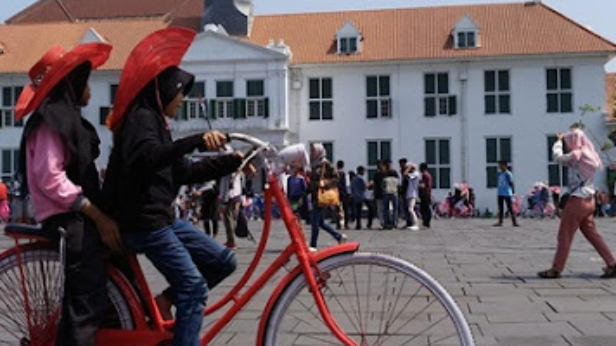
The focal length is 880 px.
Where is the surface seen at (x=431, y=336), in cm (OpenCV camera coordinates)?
(44, 59, 319)

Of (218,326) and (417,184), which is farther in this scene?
(417,184)

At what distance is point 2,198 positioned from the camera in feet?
98.1

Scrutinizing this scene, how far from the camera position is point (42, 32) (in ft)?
171

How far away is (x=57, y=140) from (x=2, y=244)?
50.3 feet

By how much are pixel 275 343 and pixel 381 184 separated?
18.1 meters

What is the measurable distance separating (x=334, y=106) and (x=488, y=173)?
8452mm

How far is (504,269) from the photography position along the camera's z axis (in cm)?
1073

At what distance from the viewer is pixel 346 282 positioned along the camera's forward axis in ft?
10.8

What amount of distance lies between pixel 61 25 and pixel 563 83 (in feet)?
96.4

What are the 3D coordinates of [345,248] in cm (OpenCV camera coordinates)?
(14, 28, 330)

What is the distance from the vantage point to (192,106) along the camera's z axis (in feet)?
146

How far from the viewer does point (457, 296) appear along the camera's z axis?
26.3 ft

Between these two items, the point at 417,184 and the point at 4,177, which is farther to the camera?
the point at 4,177

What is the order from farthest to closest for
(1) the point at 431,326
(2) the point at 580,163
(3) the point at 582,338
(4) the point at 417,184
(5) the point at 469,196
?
(5) the point at 469,196, (4) the point at 417,184, (2) the point at 580,163, (3) the point at 582,338, (1) the point at 431,326

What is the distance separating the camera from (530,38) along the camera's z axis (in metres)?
45.0

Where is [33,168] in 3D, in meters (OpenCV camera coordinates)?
(-1.08, -0.02, 3.46)

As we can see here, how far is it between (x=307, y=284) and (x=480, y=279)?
6.46 metres

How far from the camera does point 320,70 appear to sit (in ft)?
149

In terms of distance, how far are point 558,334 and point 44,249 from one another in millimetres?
3674

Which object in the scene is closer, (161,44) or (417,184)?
(161,44)

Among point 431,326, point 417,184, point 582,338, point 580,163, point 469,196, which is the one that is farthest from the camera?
point 469,196

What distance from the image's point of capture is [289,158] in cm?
336
